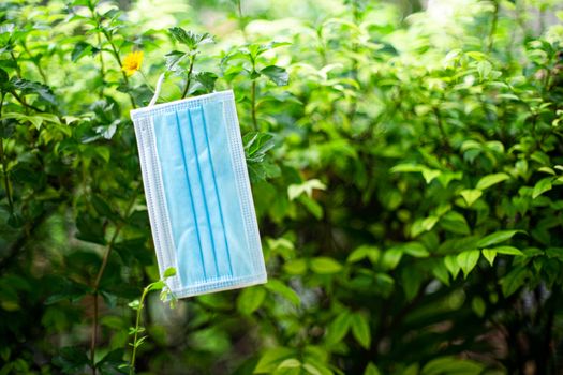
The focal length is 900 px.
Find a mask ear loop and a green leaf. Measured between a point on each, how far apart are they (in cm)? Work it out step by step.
Mask ear loop: pixel (157, 90), depth ≈ 80.0 cm
Green leaf: pixel (497, 238), depth ≈ 88.5 cm
Difference across the image ≈ 35.2 cm
Depth difference = 88.5 - 80.0 = 8.5 cm
Straight-line distance = √(difference across the image² + depth difference²) = √(35.2² + 8.5²) = 36.2 cm
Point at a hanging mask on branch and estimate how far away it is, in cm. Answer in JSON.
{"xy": [199, 194], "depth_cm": 78.0}
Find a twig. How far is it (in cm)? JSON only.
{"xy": [253, 104], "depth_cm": 91.8}
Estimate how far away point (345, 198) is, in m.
1.14
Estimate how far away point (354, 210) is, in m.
1.15
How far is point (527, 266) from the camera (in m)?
0.91
